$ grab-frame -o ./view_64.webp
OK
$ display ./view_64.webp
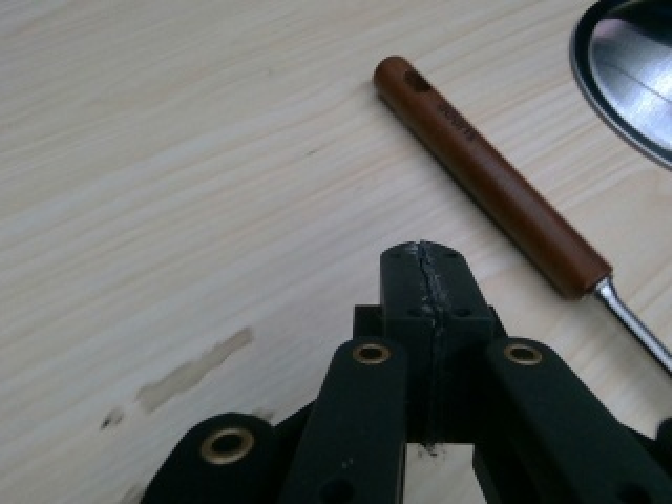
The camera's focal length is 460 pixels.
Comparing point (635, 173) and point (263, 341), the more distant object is point (635, 173).
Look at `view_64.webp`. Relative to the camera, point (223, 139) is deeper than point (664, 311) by 5.1 cm.
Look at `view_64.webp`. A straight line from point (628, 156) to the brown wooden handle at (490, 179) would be 7.4 cm long.
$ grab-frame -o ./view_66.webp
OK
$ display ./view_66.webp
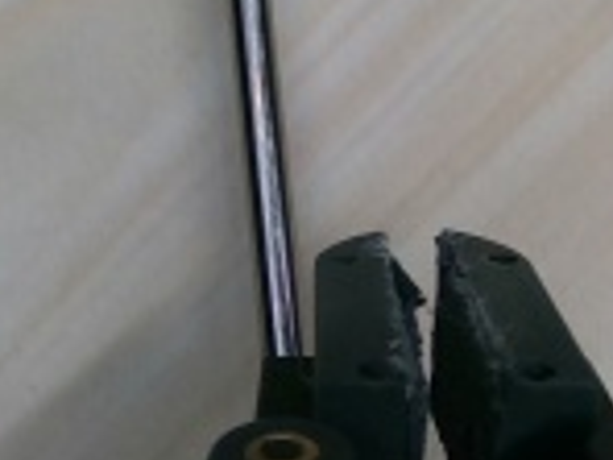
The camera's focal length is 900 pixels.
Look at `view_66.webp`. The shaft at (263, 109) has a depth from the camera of 13.9 cm.
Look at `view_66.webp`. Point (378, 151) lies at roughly 14.4 cm from the camera.
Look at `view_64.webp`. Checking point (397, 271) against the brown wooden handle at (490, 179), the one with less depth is point (397, 271).
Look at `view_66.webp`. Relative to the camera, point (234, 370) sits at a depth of 13.5 cm.
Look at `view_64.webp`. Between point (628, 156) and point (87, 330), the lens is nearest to point (87, 330).
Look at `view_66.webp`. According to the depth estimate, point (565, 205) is 14.3 cm from the camera.
